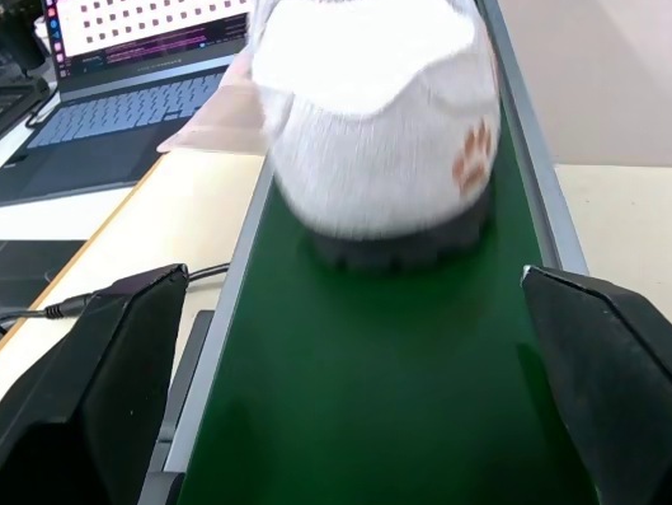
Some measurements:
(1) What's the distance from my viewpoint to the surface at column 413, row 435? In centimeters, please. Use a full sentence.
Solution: The depth of the surface at column 413, row 435 is 9.9 centimeters.
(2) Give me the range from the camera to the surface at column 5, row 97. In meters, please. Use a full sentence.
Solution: The surface at column 5, row 97 is at a depth of 0.658 meters.
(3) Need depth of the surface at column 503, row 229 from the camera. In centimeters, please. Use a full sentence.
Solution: The distance between the lens and the surface at column 503, row 229 is 14.2 centimeters.
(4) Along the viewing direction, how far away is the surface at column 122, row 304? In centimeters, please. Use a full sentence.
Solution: The camera sees the surface at column 122, row 304 at a depth of 7.6 centimeters.
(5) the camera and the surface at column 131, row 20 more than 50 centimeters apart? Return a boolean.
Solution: true
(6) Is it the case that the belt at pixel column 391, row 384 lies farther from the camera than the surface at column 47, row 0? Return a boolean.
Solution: false
